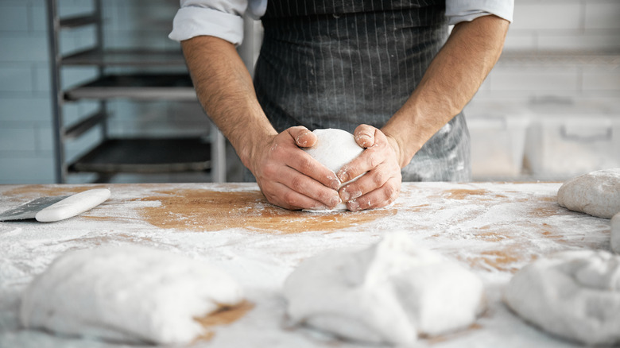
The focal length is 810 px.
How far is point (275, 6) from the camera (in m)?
1.426
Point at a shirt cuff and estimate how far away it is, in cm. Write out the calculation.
Pixel: (207, 25)
Opposite edges: (172, 22), (242, 28)
Size in the image = √((242 − 172)² + (28 − 22)²) = 70 px
True size ≈ 12.2 cm
Depth = focal length × true size / size in the image = 810 × 12.2 / 70 = 141.2 cm
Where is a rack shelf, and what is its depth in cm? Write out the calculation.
Pixel: (145, 156)
Opposite edges: (69, 166), (209, 152)
Size in the image = √((209 − 69)² + (166 − 152)²) = 141 px
True size ≈ 35.3 cm
Depth = focal length × true size / size in the image = 810 × 35.3 / 141 = 202.8 cm
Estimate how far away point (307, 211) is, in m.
1.164
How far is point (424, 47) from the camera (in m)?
1.424
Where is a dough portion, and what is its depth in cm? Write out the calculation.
Pixel: (126, 295)
Opposite edges: (23, 298), (242, 295)
Size in the image = √((242 − 23)² + (298 − 295)²) = 219 px
True size ≈ 23.0 cm
Depth = focal length × true size / size in the image = 810 × 23.0 / 219 = 85.1 cm
